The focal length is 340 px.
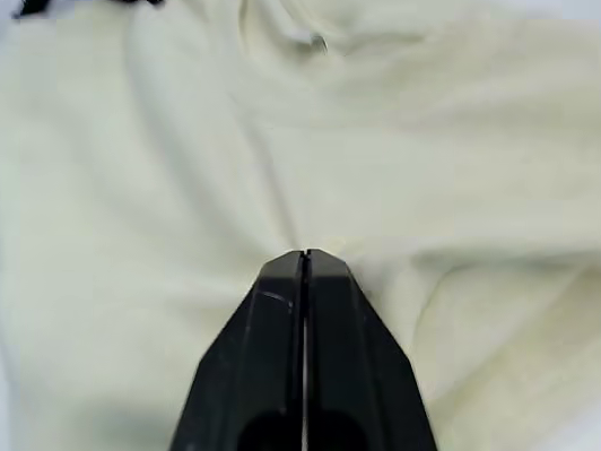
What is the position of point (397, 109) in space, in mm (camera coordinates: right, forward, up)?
(39, 139, 47)

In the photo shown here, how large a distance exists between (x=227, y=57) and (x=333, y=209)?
11.7 cm

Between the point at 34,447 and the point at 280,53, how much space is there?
0.188 m

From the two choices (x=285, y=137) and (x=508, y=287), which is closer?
(x=508, y=287)

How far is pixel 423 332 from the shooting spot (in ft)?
0.289

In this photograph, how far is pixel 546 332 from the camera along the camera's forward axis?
0.087 meters

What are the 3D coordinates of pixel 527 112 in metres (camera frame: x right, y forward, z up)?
(0.082, 0.123, 0.041)

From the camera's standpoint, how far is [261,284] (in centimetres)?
7.3

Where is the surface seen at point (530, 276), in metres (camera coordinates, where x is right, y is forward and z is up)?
(0.061, 0.089, -0.013)

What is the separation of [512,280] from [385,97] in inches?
3.51

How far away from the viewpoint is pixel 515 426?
82mm

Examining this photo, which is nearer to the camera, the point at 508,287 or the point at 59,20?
the point at 508,287

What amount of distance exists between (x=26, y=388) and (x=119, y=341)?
0.040 meters

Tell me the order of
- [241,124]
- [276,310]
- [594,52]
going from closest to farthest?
[276,310]
[594,52]
[241,124]

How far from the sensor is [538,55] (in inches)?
4.58

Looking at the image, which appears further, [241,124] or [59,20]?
[59,20]

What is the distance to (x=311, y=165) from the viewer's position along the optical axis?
13.0cm

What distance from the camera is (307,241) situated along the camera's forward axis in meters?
0.107

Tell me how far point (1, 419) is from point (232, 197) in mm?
112

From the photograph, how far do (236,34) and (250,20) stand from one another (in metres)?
0.011

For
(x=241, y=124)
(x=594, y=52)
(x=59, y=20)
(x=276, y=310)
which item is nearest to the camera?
(x=276, y=310)

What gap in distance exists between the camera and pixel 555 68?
0.365ft

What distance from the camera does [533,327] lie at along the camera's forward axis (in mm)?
88
